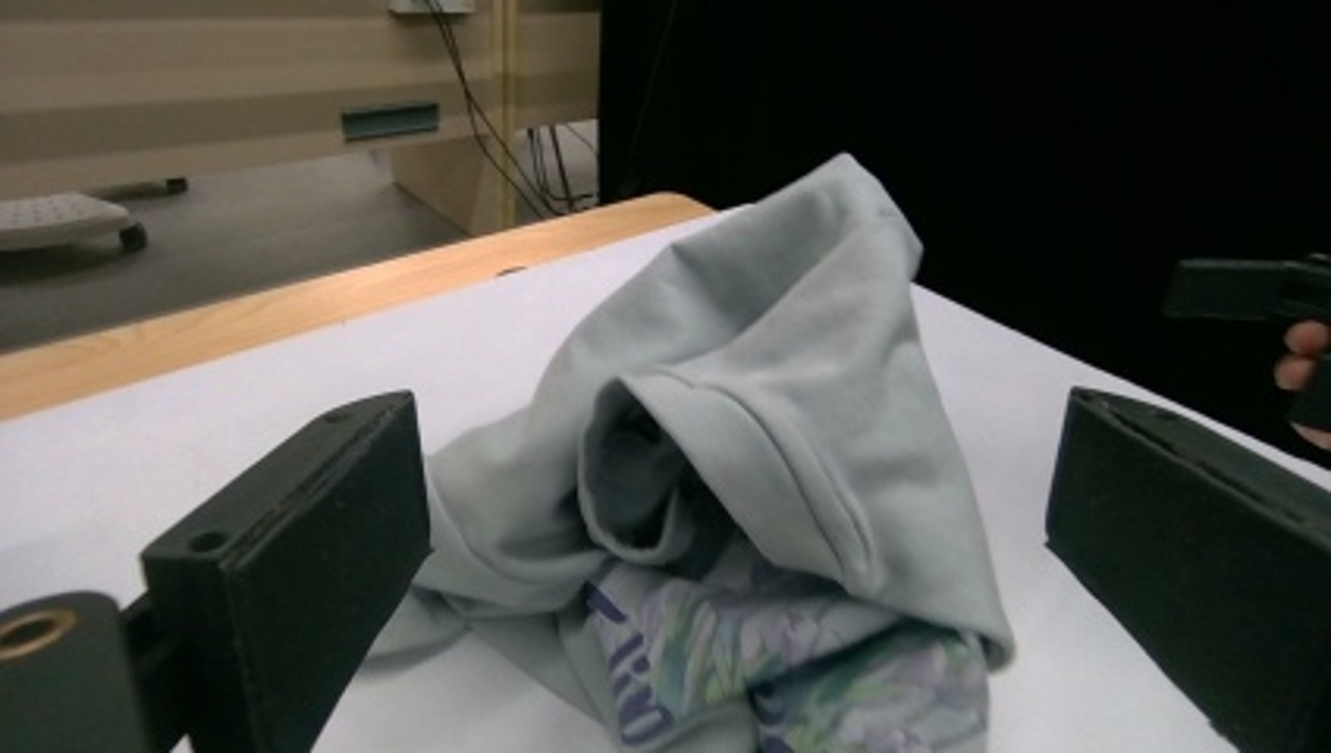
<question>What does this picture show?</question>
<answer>It shows a rumpled, printed grey-green garment on a white tabletop, seen between the two dark jaws of a gripper.</answer>
<question>Longest side of the object @ column 739, row 431 — how long?</question>
<answer>At its longest, the object @ column 739, row 431 measures roughly 0.068 m.</answer>
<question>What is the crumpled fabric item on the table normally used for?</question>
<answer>Wearing as clothing</answer>
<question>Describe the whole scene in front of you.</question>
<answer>A crumpled grey-green garment with a colourful purple and green print lies on a white-covered table with a light wooden edge, between two dark gripper jaws. Behind the table are a beige panel with hanging cables, a grey floor with part of a wheeled base, and a large black area. At the right edge, some fingertips can be seen next to a dark device.</answer>
